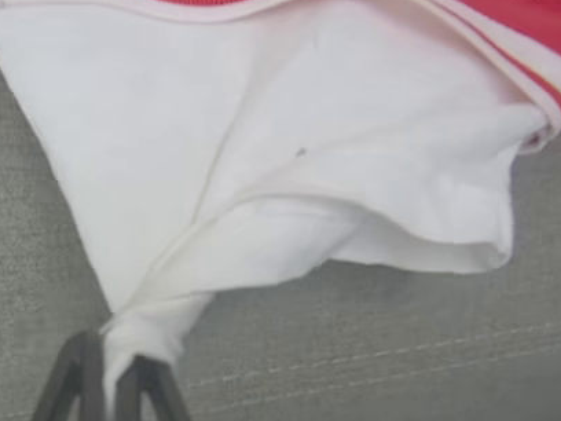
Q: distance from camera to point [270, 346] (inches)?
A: Its depth is about 8 in.
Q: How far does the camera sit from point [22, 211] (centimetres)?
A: 16 cm or so.
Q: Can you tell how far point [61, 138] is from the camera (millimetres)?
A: About 147 mm.
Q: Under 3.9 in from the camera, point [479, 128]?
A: No
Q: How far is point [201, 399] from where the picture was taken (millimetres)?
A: I'd say 182 mm.
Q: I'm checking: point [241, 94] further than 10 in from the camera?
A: No
